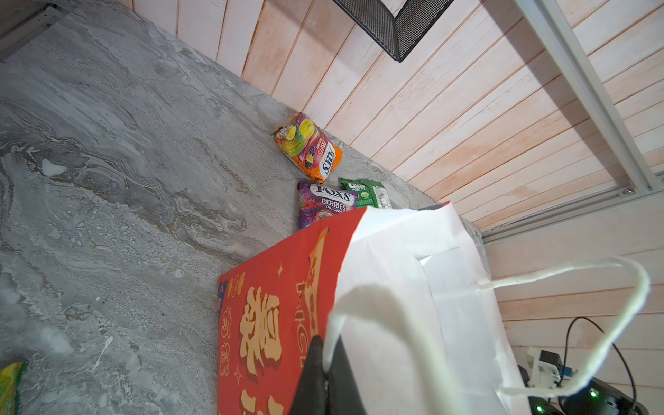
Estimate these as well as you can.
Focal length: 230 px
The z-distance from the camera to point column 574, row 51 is 13.5 inches.
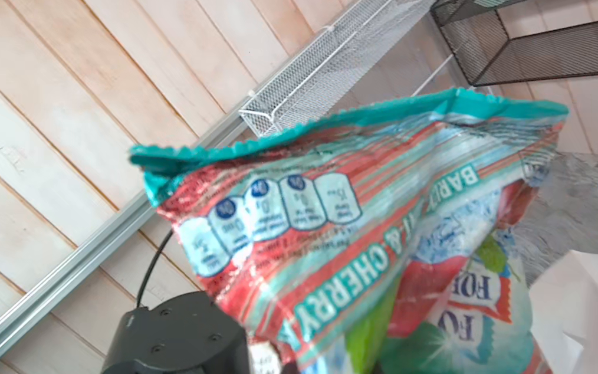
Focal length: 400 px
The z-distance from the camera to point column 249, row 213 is 3.3 inches.
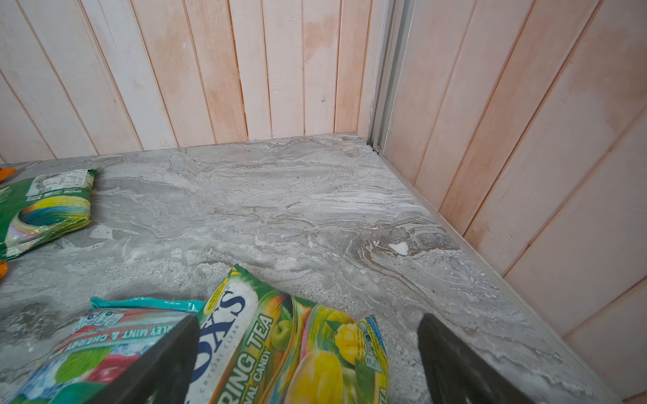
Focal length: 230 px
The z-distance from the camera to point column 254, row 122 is 18.1 inches.
